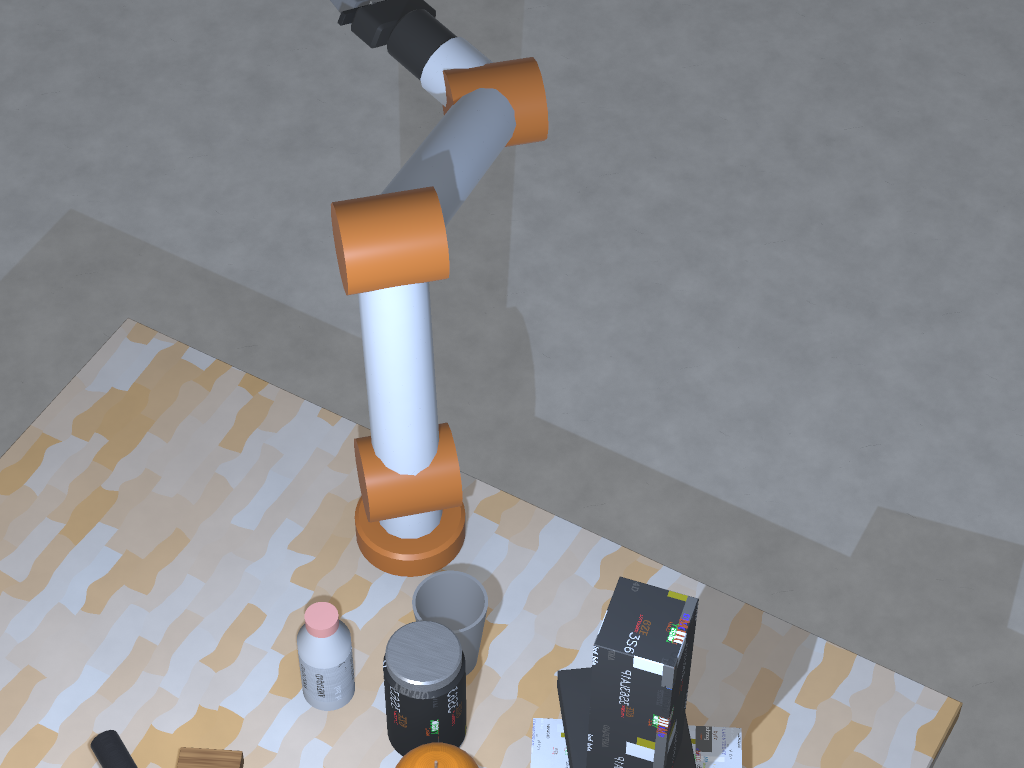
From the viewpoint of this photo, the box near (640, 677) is 1.8 m away.
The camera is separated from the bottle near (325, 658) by 2.0 m.
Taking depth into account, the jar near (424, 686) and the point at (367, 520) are 0.3 m apart.
